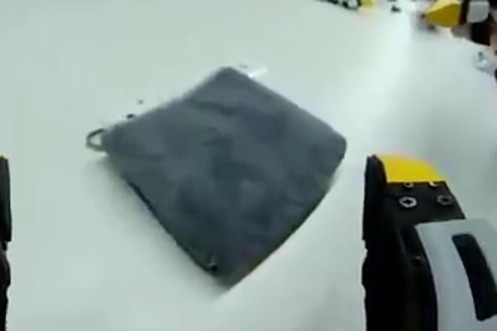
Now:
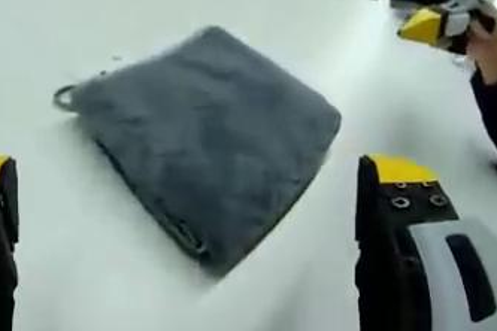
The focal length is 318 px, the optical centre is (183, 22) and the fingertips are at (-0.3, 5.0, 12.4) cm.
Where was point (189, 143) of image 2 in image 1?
[201, 174]
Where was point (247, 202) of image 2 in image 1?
[249, 221]
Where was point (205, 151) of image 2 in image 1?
[214, 180]
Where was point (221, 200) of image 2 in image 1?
[227, 221]
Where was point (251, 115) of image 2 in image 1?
[256, 145]
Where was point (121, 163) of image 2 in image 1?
[145, 193]
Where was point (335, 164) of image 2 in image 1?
[345, 184]
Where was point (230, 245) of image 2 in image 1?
[234, 259]
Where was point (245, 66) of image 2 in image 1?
[251, 100]
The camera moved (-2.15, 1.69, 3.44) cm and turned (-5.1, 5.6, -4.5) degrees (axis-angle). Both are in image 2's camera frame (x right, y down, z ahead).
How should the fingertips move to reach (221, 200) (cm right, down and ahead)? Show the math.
In image 1: (227, 221)
Lens distortion: large, but it has little effect on this depth
Corrected for the turn = (227, 221) rotated by (5.1, -5.6, 4.5) degrees = (181, 184)
Disparity in x = 181 - 221 = -40 px
Pixels from centre = 181 - 183 = -2 px
Depth = (focal length * move right - pixels from centre * move ahead) / disparity = (318 * (-2.15) - (-2) * 3.44) / (-40) = (-683.7 - (-6.88)) / (-40) = -676.82 / (-40) = 16.9 cm
Right of the camera ~ 2.3 cm
Down from the camera ~ 10.7 cm
From the fingertips = (right, down, depth) - fingertips = (2.3, 10.7, 16.9) - (-0.3, 5.0, 12.4) = (2.6, 5.7, 4.5) cm
Between the fingers? no
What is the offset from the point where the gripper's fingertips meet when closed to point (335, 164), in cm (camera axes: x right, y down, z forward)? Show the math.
In image 1: (345, 184)
Lens distortion: too large to triangulate
Depth ~ 26.2 cm
Right of the camera ~ 14.8 cm
Down from the camera ~ 13.9 cm
From the fingertips = (right, down, depth) - fingertips = (14.8, 13.9, 26.2) - (-0.3, 5.0, 12.4) = (15.1, 8.9, 13.8) cm
Between the fingers? no
